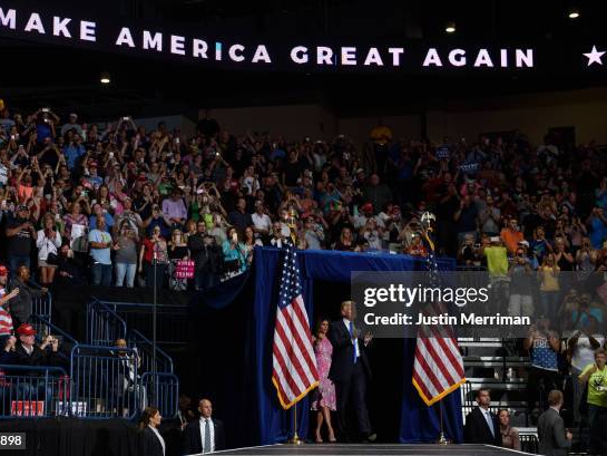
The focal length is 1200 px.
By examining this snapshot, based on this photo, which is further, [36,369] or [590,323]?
[590,323]

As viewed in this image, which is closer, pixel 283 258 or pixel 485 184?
pixel 283 258

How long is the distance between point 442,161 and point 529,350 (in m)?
9.79

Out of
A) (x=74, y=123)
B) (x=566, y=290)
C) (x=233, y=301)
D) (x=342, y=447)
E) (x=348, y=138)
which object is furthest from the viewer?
(x=348, y=138)

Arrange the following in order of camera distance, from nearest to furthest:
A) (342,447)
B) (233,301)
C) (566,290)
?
(342,447), (233,301), (566,290)

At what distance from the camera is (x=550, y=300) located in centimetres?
2147

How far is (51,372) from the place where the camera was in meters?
16.9

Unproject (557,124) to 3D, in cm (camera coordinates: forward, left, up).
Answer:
(3575, -753, 307)

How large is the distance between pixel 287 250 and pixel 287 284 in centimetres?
54

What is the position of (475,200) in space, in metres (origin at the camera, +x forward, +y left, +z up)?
(26.84, -3.82, 0.62)

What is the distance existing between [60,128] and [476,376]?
1152cm

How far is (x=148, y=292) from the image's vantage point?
21.3 m

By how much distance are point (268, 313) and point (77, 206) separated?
18.8 feet

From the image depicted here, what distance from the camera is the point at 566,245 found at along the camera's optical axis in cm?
2450

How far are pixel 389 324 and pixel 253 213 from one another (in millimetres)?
7819

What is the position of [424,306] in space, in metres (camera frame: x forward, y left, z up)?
(17.63, -1.78, -1.14)

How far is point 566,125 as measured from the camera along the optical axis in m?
35.7

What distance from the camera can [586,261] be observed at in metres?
23.5

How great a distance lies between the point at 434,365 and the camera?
57.2 ft

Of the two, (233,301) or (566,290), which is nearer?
(233,301)

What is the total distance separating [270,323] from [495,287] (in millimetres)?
5967

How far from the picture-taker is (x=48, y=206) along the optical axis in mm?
21402

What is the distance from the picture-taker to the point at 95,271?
2097cm
